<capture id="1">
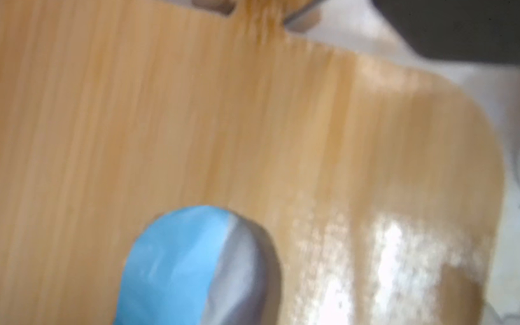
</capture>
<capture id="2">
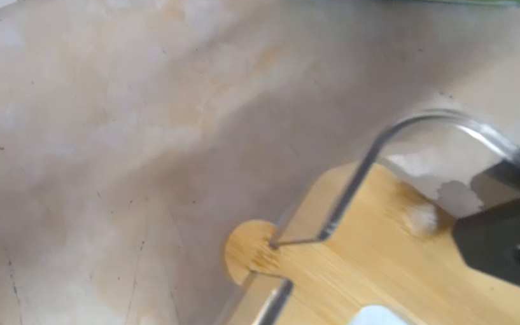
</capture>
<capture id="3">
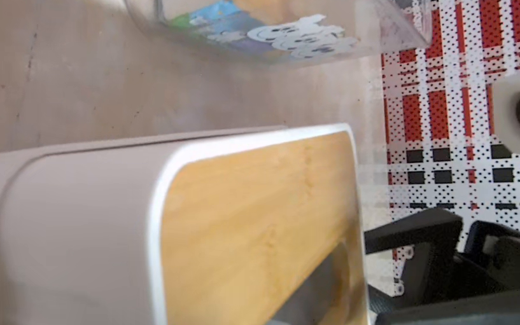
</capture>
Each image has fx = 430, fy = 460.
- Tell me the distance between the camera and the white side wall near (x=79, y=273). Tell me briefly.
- 74 mm, roughly.
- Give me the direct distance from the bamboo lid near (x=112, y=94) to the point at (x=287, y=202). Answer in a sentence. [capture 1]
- They're about 42 mm apart.
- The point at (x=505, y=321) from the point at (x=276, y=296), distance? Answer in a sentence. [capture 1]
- They're about 116 mm apart.
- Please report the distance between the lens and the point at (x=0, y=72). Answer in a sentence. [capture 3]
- I'd estimate 141 mm.
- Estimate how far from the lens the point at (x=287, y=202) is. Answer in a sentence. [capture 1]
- That's 96 mm.
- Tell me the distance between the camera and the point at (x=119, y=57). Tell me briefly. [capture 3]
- 201 mm.
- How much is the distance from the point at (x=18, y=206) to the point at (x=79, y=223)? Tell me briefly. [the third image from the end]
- About 12 mm, straight-line.
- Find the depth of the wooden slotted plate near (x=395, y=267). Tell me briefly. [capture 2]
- Roughly 165 mm.
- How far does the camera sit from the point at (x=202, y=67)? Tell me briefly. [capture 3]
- Approximately 269 mm.
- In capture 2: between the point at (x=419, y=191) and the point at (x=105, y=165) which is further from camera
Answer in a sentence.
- That would be the point at (x=105, y=165).
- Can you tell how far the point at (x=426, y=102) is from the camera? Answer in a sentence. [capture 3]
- That's 746 mm.
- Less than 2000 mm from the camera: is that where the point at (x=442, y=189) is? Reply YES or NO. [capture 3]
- YES
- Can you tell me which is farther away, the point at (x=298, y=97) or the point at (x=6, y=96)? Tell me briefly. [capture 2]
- The point at (x=298, y=97), by depth.
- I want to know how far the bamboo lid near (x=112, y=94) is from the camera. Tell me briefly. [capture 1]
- Somewhere near 82 mm.
